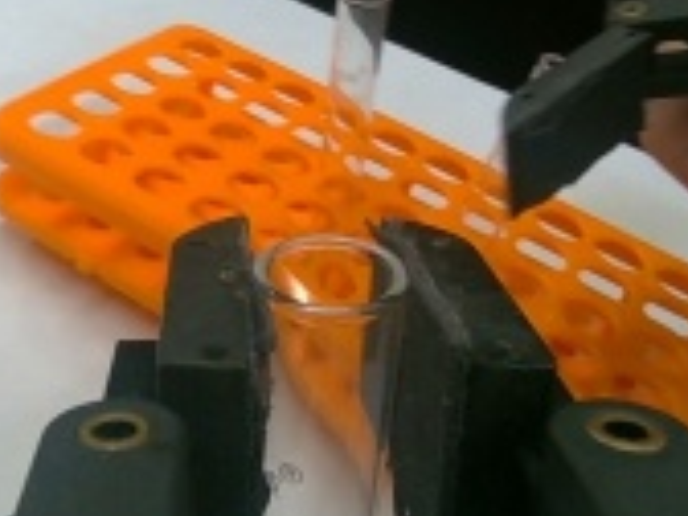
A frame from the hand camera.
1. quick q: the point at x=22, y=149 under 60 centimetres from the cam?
Yes
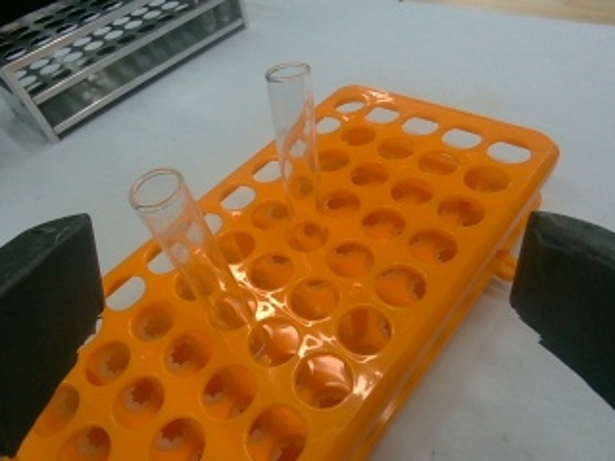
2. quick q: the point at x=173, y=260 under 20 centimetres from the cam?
Yes
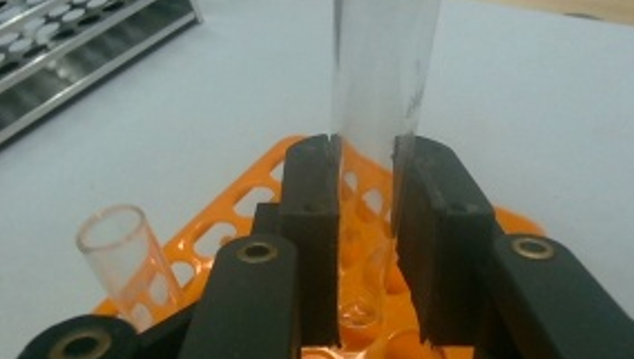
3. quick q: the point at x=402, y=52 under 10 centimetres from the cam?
Yes
